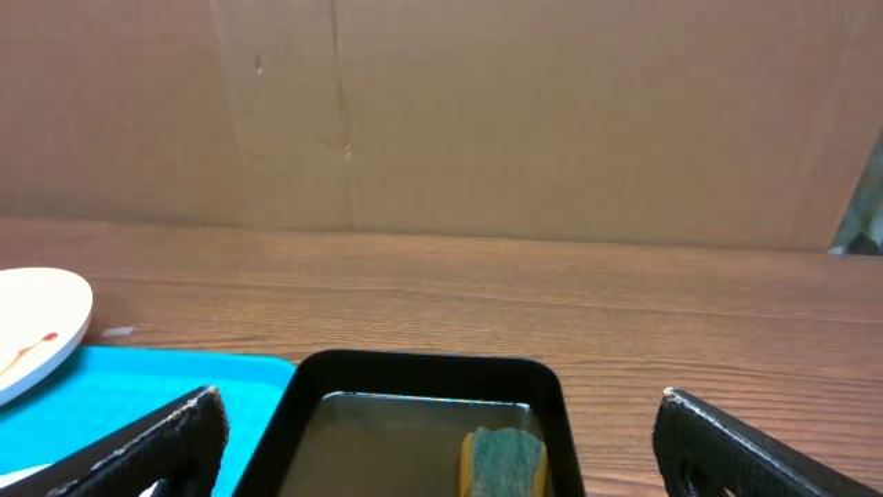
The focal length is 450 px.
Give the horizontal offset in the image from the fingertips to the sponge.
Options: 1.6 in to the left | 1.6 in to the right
1.6 in to the right
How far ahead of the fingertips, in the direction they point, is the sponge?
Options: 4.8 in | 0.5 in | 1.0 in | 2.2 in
4.8 in
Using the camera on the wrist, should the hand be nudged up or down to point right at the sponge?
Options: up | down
down
